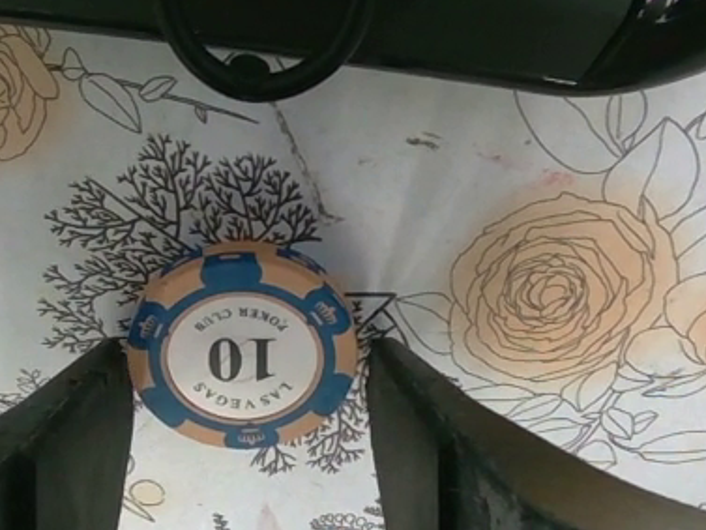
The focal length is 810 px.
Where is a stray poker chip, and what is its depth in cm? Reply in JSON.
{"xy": [244, 334], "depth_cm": 13.6}
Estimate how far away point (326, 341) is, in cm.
13.7
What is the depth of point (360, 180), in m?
0.13
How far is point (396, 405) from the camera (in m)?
0.12
